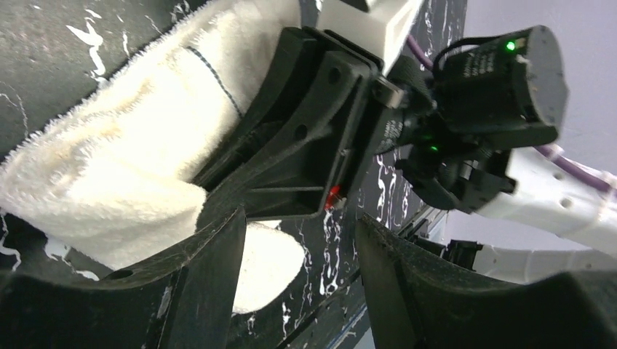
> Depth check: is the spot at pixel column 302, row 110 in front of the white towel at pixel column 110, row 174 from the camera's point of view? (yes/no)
No
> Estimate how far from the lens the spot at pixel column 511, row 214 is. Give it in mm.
About 263 mm
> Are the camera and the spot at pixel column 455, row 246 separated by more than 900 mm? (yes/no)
No
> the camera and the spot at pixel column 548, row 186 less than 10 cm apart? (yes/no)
No
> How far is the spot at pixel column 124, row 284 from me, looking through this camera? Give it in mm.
About 62 mm
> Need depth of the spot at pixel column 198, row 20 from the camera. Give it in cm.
About 17.7 cm
